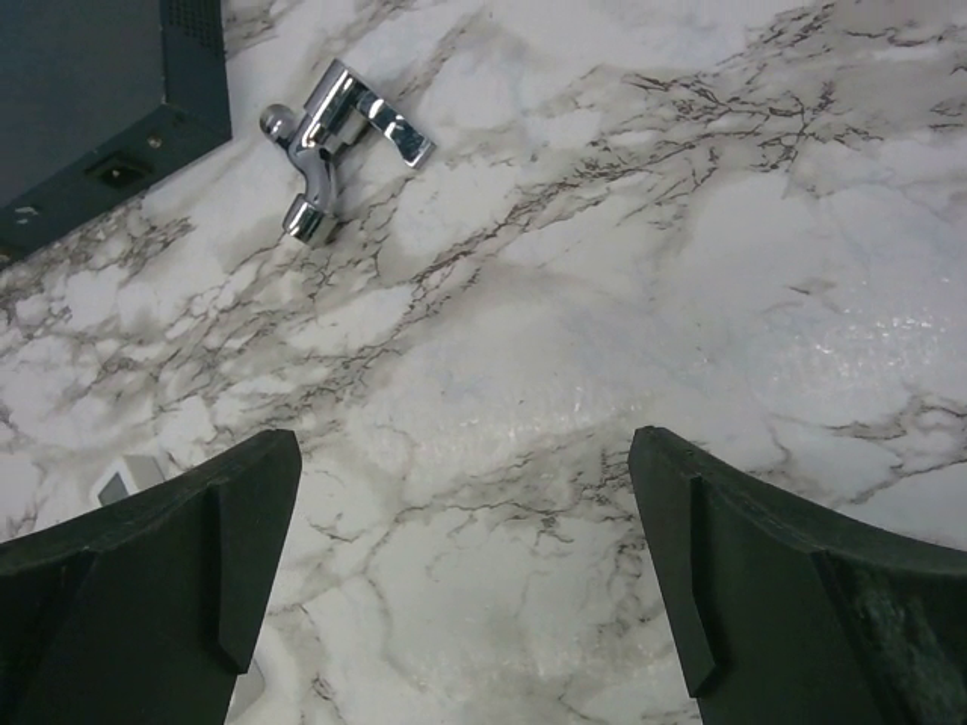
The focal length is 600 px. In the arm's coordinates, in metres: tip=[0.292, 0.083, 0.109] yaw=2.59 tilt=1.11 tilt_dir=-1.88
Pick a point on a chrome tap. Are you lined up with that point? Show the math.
Chrome tap: pixel (343, 106)
Going straight down, the gripper lands at: (578, 455)
Error right in the image ≈ -0.098 m
Error up in the image ≈ 0.165 m
Image right, in the arm's axes = (cos(yaw), sin(yaw)) = (cos(2.59), sin(2.59)) = (-0.852, 0.524)
Image up, in the arm's axes = (-sin(yaw), cos(yaw)) = (-0.524, -0.852)
Move = error right × image right + error up × image up = -0.098 × (-0.852, 0.524) + 0.165 × (-0.524, -0.852) = (-0.003, -0.192) m
Goal = tip + move = (0.292, 0.083) + (-0.003, -0.192) = (0.289, -0.109) m
Length of the move = √((-0.003)² + (-0.192)²) = 0.192 m
Lined up (within 0.02 m)? 0.192 ≥ 0.02, so no
